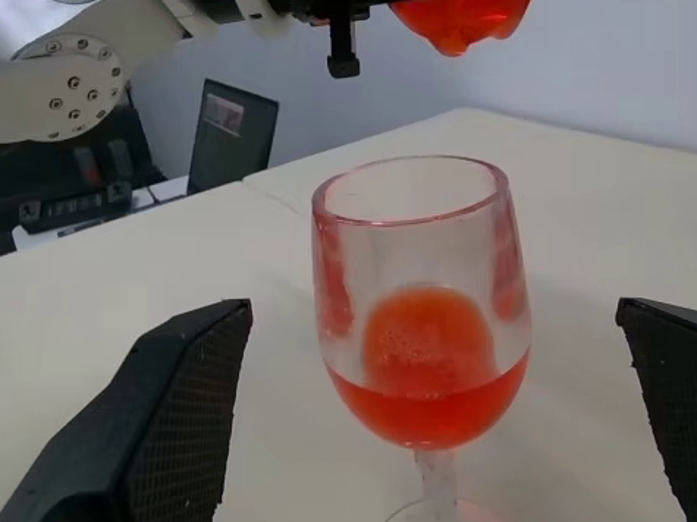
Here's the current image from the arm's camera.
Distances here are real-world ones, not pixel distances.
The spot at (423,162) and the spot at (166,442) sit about 0.139 m from each other.
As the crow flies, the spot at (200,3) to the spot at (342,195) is 0.133 m.
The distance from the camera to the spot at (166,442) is 0.067 m.
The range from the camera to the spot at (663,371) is 0.086 m.
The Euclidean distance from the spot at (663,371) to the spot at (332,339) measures 0.105 m.
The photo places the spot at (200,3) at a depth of 0.254 m.
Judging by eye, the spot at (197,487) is 0.075 m from the camera.
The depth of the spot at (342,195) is 0.181 m.
